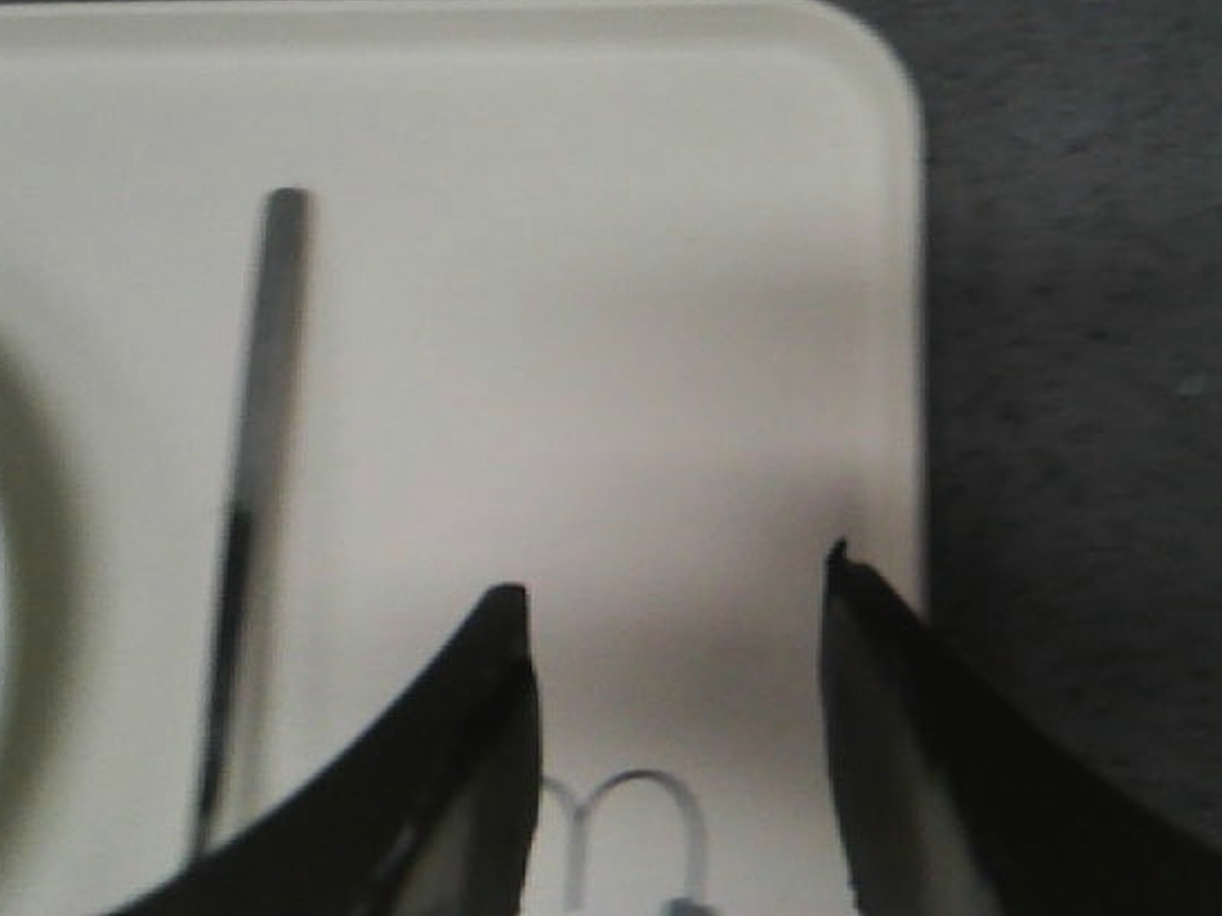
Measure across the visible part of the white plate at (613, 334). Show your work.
Real size ~ 17.5 cm
Edges: (50, 454), (917, 454)
Size in the image = 917 - 50 = 867 px
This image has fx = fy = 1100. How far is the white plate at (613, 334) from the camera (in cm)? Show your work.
Depth = focal length * real size / size in the image = 1100 * 17.5 / 867 = 22.2 cm
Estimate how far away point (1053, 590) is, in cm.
21.7
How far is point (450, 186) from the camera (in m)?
0.240
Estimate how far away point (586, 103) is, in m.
0.244
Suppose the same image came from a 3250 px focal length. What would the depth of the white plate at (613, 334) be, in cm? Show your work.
Depth = focal length * real size / size in the image = 3250 * 17.5 / 867 = 65.6 cm
